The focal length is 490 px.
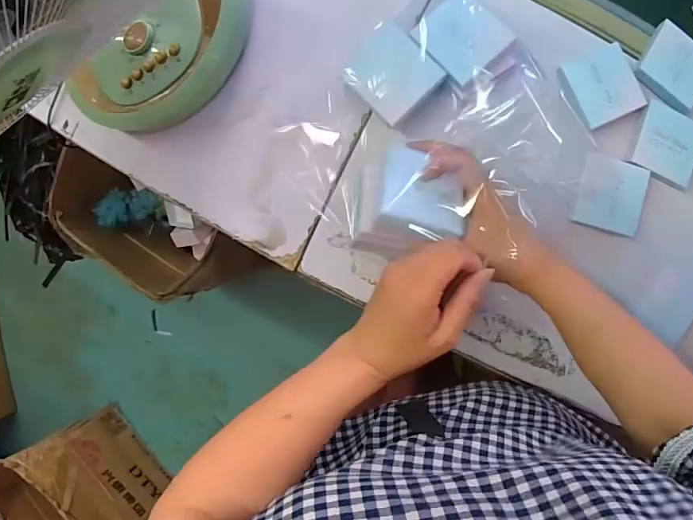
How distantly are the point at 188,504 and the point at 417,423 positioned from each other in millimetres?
198

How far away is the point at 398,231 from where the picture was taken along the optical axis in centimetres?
41.4

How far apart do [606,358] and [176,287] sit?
2.108ft

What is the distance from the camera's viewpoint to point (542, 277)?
0.38 metres

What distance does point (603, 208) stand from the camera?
458 mm

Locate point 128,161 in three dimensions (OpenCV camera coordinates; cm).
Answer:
(-28.8, -12.5, 58.9)

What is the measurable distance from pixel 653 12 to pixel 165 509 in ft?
2.27

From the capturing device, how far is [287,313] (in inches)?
54.82

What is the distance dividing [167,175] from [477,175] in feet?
1.25

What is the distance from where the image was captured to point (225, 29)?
1.630 feet

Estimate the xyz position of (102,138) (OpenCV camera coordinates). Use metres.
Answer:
(-0.334, -0.160, 0.593)

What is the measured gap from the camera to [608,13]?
1.427 ft

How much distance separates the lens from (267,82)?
53.1 cm

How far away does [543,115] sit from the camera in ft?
1.50

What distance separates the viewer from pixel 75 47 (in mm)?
517

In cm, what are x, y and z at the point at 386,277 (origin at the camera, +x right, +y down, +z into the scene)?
(3.0, 1.3, 36.7)
